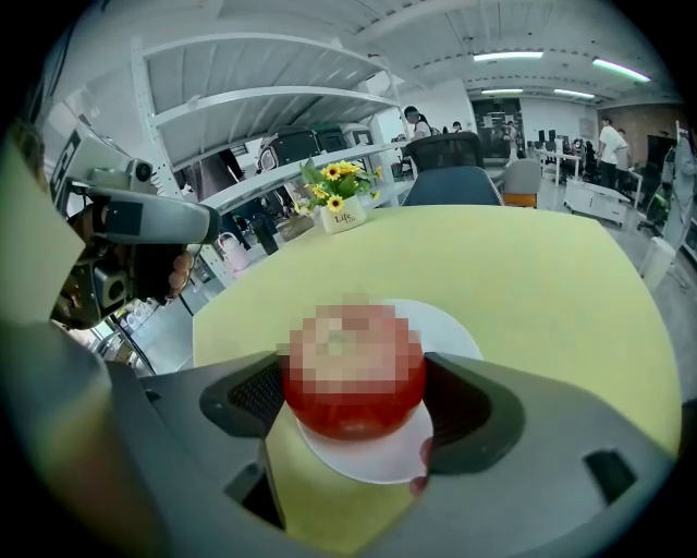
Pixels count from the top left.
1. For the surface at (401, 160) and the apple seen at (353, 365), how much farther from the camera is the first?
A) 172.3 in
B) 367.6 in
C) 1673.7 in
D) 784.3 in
A)
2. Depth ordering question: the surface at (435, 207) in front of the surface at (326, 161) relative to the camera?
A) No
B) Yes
B)
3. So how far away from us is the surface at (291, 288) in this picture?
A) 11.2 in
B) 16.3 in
A)
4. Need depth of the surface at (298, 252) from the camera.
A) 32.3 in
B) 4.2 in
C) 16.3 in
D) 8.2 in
C)
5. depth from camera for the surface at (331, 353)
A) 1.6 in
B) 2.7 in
B)
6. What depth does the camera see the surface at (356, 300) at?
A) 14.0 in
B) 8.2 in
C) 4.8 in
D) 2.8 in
B)
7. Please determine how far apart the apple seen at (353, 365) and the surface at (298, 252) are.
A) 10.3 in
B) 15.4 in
B)
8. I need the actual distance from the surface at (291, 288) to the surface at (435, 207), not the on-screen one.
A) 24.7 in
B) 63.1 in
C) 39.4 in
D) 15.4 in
D)
